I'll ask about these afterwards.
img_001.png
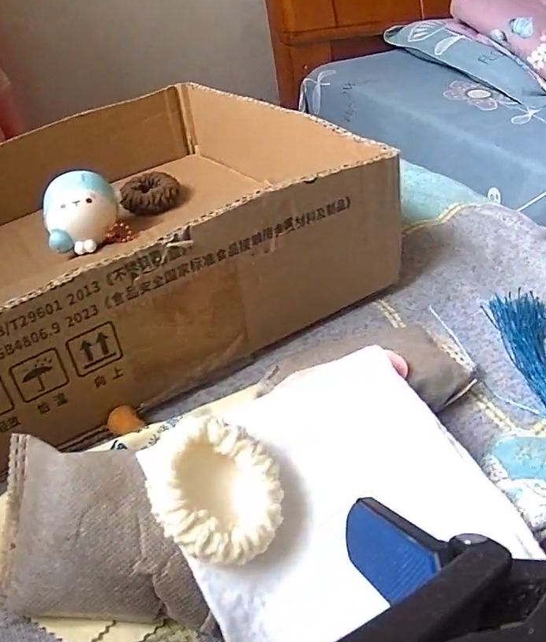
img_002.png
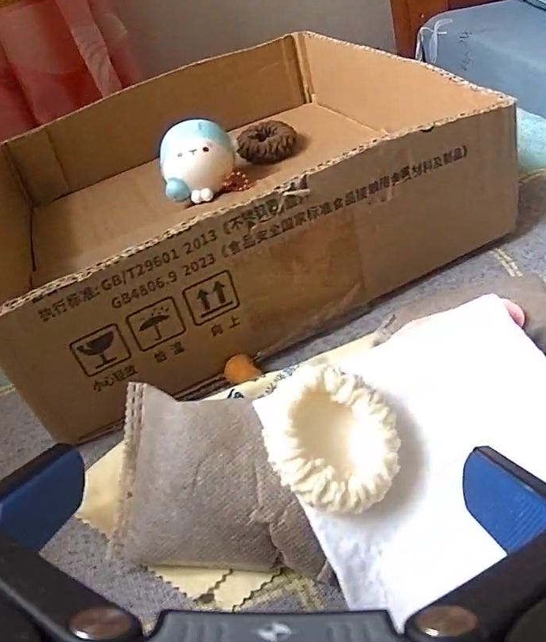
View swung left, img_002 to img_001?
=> no
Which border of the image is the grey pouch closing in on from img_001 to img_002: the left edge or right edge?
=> right edge
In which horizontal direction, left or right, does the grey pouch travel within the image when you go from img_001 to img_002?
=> right
